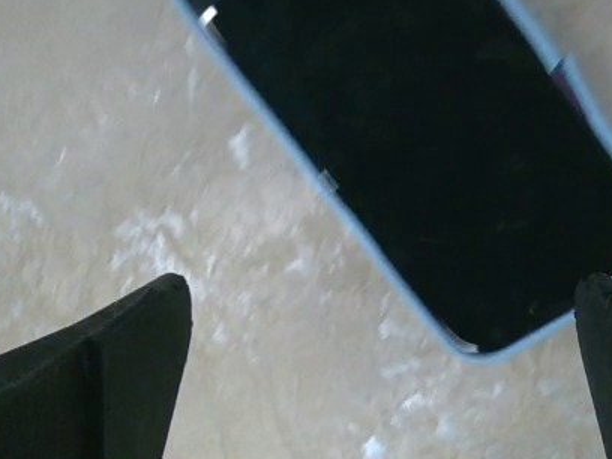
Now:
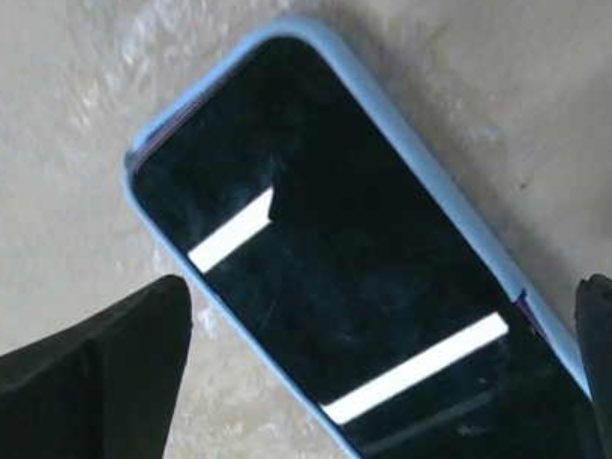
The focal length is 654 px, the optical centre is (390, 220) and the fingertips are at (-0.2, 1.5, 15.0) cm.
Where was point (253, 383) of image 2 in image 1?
[283, 215]
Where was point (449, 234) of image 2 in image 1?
[491, 12]
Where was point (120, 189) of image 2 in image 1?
out of view
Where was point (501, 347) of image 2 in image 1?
[540, 125]
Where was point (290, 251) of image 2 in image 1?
[334, 39]
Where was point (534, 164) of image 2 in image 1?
out of view
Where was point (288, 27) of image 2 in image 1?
out of view
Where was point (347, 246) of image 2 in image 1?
[390, 30]
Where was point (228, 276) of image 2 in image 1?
[272, 72]
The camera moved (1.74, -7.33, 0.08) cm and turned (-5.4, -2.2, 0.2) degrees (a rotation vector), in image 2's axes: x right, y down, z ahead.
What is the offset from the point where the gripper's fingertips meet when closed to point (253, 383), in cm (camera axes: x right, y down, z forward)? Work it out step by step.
Same point in image 1: (283, 215)
Lens distortion: small
Corrected for the turn = (283, 215) rotated by (5.4, 2.2, -0.2) degrees = (308, 154)
Parallax in y = 154 - 383 = -229 px
Pixels from centre = 154 - 220 = -66 px
Depth = (focal length · move down - pixels from centre · move ahead) / parallax = (654 · (-7.33) - (-66) · 0.08) / (-229) = (-4793.82 - (-5.28)) / (-229) = -4788.54 / (-229) = 20.9 cm
Right of the camera = (x - centre x) · depth / focal length = (253 - 390) · 20.9 / 654 = -4.4 cm
Down from the camera = (y - centre y) · depth / focal length = (383 - 220) · 20.9 / 654 = 5.2 cm
Offset = (right, down, depth) - fingertips = (-4.4, 5.2, 20.9) - (-0.2, 1.5, 15.0) = (-4.2, 3.7, 5.9) cm
If I closed now, would that point be between the fingertips? no
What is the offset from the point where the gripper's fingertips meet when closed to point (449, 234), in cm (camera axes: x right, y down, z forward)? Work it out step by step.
Same point in image 1: (491, 12)
Lens distortion: small
Corrected for the turn = (491, 12) rotated by (5.4, 2.2, -0.2) degrees = (520, -60)
Parallax in y = -60 - 234 = -294 px
Pixels from centre = -60 - 220 = -280 px
Depth = (focal length · move down - pixels from centre · move ahead) / parallax = (654 · (-7.33) - (-280) · 0.08) / (-294) = (-4793.82 - (-22.4)) / (-294) = -4771.42 / (-294) = 16.2 cm
Right of the camera = (x - centre x) · depth / focal length = (449 - 390) · 16.2 / 654 = 1.5 cm
Down from the camera = (y - centre y) · depth / focal length = (234 - 220) · 16.2 / 654 = 0.3 cm
Offset = (right, down, depth) - fingertips = (1.5, 0.3, 16.2) - (-0.2, 1.5, 15.0) = (1.7, -1.2, 1.2) cm
If I closed now, would that point be between the fingertips? no
